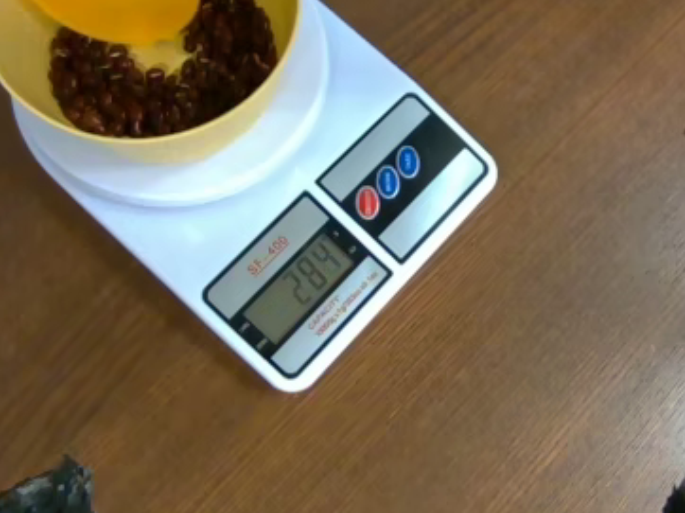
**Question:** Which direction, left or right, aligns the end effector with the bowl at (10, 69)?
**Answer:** Pretty sure it's left.

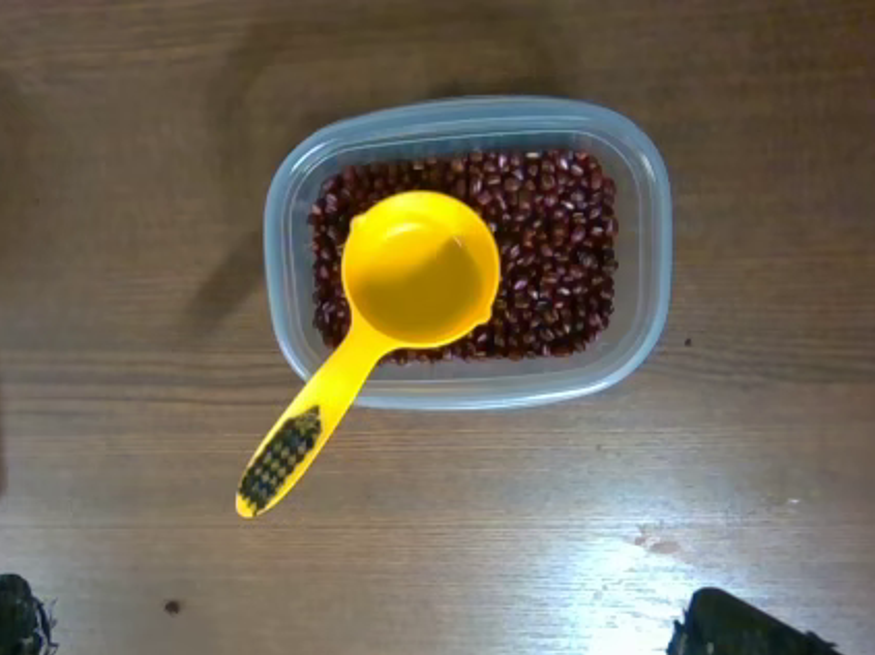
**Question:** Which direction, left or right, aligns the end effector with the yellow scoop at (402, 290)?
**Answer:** Pretty sure it's right.

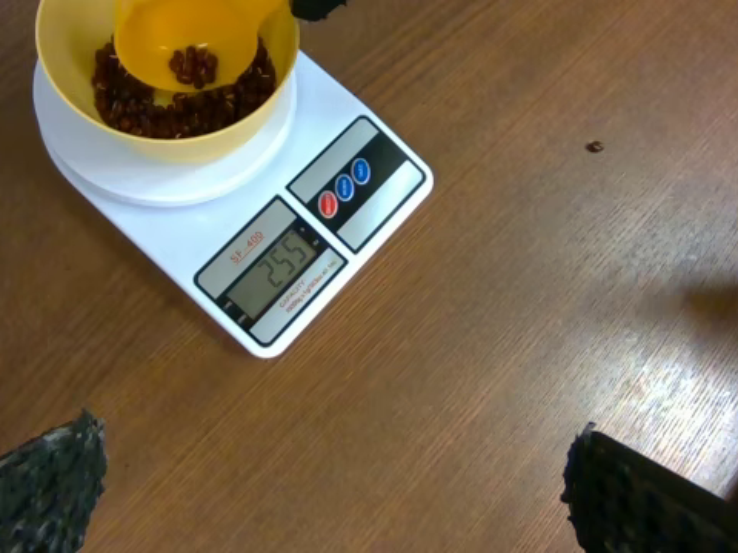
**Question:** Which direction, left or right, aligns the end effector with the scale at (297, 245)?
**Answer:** Pretty sure it's left.

